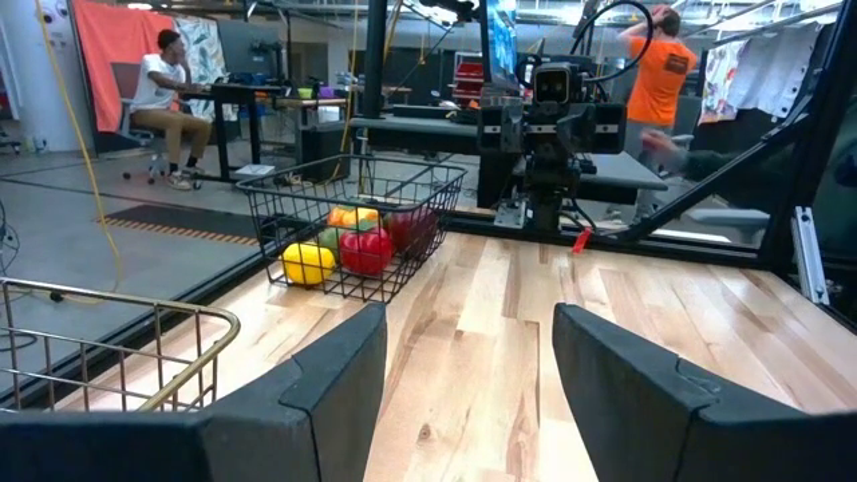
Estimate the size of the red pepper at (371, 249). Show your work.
Real size ≈ 6.6 cm
Opposite edges: (340, 249), (393, 249)
Size in pixels = 393 - 340 = 53 px
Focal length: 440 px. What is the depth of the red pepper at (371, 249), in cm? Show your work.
Depth = focal length * real size / size in pixels = 440 * 6.6 / 53 = 54.8 cm
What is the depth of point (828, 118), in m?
0.599
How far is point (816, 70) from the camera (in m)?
0.624
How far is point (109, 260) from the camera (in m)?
2.641
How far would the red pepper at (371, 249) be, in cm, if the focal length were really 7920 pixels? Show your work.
Depth = focal length * real size / size in pixels = 7920 * 6.6 / 53 = 986.3 cm
